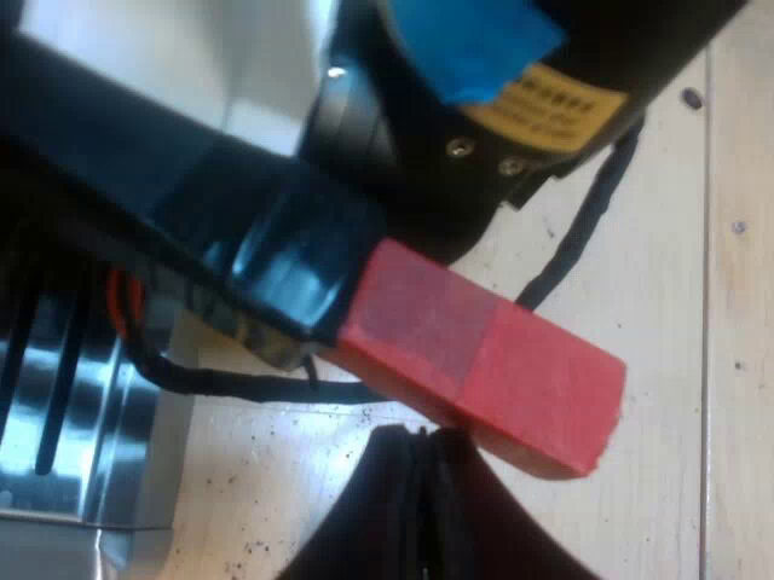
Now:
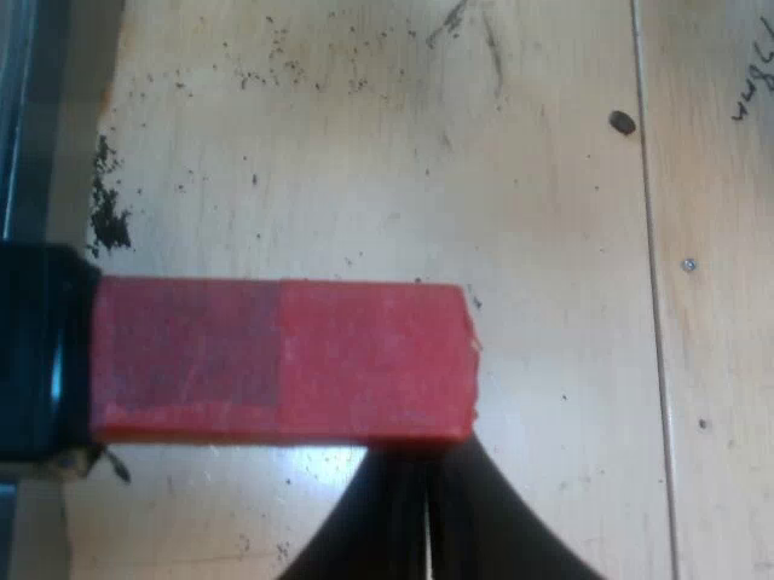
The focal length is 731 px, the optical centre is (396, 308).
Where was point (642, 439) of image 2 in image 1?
[684, 371]
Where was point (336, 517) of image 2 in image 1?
on the gripper
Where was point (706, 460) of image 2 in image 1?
[739, 398]
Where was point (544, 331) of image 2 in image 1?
[605, 268]
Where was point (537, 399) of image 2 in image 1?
[594, 325]
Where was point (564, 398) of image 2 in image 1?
[618, 327]
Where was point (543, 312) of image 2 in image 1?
[605, 251]
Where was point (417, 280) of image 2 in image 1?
hidden
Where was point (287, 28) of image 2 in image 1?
out of view
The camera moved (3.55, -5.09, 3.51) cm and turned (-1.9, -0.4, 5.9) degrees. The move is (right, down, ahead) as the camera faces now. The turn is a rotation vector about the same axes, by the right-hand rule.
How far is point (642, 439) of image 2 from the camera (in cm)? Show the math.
In image 1: (684, 371)
Lens distortion: small
With the camera's turn undone = (684, 371) rotated by (1.9, 0.4, -5.9) degrees = (693, 317)
Parallax in y = 317 - 439 = -122 px
Pixels from centre = 317 - 308 = 9 px
Depth = (focal length × move down - pixels from centre × move ahead) / parallax = (731 × (-5.09) - 9 × 3.51) / (-122) = (-3720.79 - 31.59) / (-122) = -3752.38 / (-122) = 30.8 cm
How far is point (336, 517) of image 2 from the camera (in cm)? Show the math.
In image 1: it moves with the camera, so can't triangulate
Estimated depth ≈ 8.7 cm
